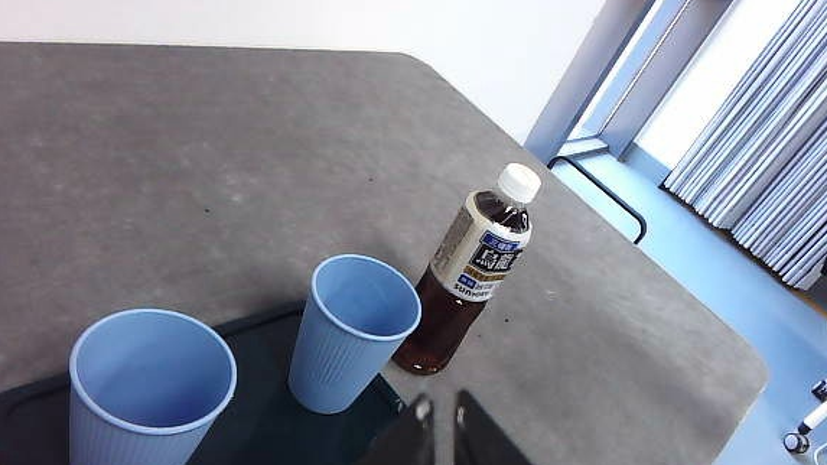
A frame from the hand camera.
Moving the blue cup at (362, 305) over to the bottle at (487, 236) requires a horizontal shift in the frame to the right.
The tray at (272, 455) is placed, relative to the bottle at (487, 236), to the left in this shot.
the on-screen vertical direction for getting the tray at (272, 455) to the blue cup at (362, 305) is up
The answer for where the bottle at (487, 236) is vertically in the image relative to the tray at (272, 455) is up.
